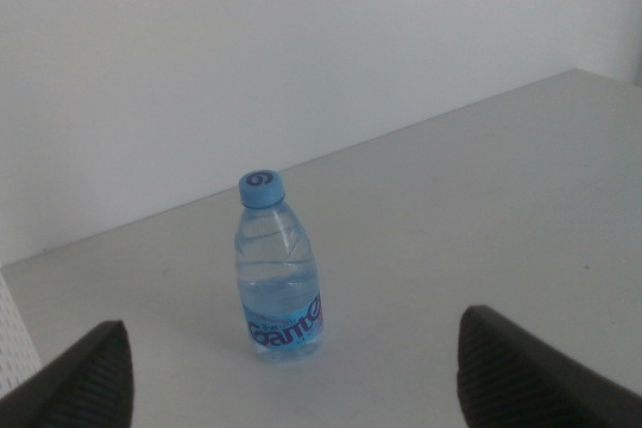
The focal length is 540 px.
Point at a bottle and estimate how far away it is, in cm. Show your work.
Position in the image: (278, 285)
Opposite edges: (237, 271), (313, 260)
Span in pixels = √((313 - 237)² + (271 - 260)²) = 77 px
Actual span ≈ 6.3 cm
Distance = focal length × actual span / span in pixels = 540 × 6.3 / 77 = 44.2 cm
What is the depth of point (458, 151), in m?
0.702
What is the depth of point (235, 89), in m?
0.641
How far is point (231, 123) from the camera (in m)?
0.661
